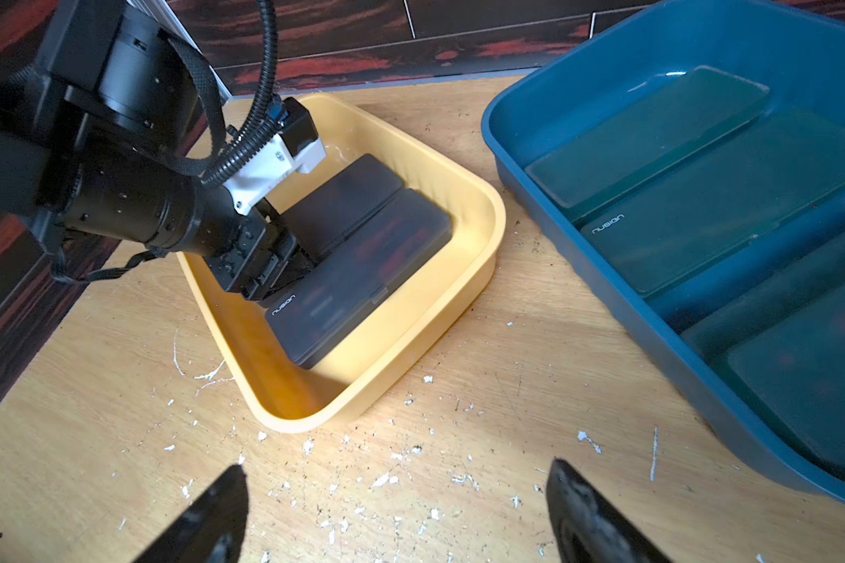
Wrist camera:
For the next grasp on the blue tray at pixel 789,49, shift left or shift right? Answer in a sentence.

The lateral correction needed for the blue tray at pixel 789,49 is to the right.

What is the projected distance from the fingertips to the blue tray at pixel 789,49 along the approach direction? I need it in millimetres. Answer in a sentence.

Looking down the gripper's axis, the fingertips are behind the blue tray at pixel 789,49 by 269 millimetres.

